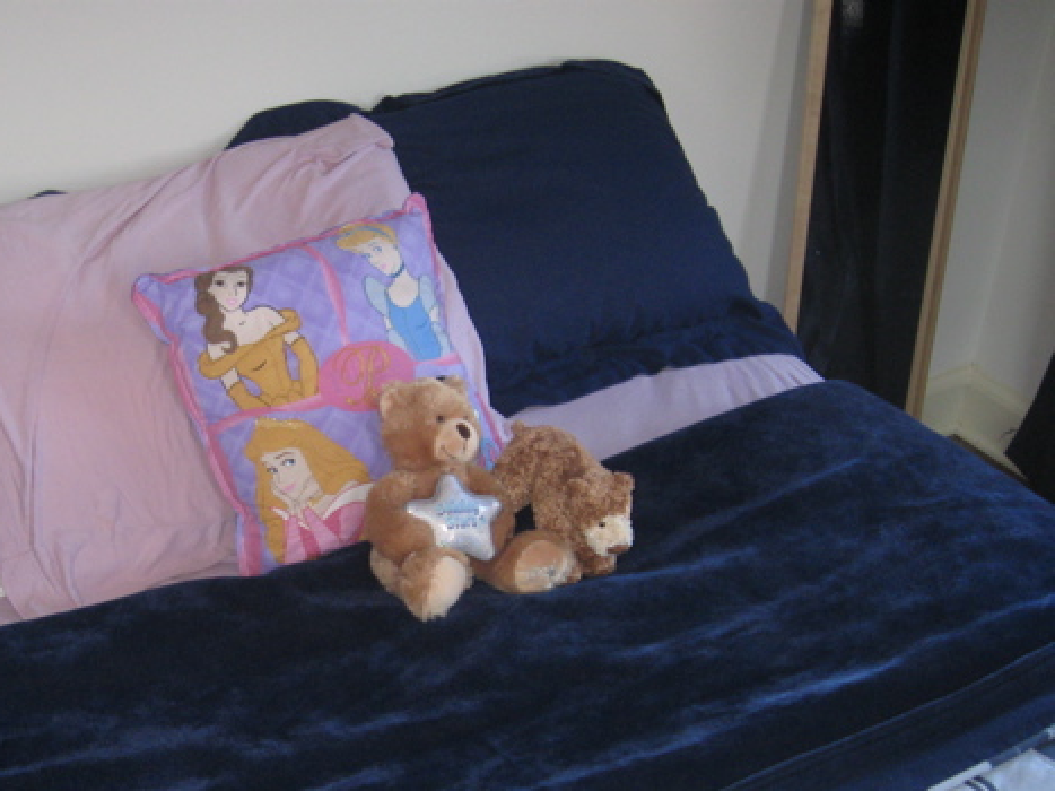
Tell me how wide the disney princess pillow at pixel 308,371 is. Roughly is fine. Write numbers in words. forty-three centimetres
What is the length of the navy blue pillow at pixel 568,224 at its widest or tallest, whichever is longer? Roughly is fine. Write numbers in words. seventy-two centimetres
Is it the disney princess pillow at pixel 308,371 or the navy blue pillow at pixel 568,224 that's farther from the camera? the navy blue pillow
